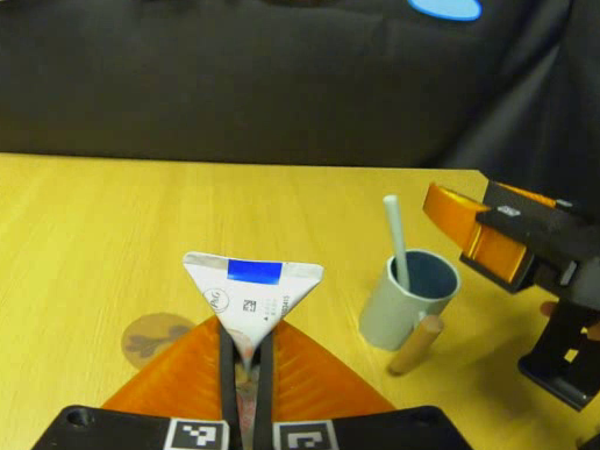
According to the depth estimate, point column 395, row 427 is 7.5 cm from the camera.
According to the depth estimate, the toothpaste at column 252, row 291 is 14.0 cm from the camera.
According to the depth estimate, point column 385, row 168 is 73.4 cm from the camera.
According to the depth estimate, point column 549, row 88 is 65.0 cm from the camera.
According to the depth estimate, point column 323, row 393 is 9.7 cm from the camera.
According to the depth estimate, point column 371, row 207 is 61.3 cm from the camera.
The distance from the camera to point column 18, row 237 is 39.7 cm.
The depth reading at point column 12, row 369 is 25.7 cm.
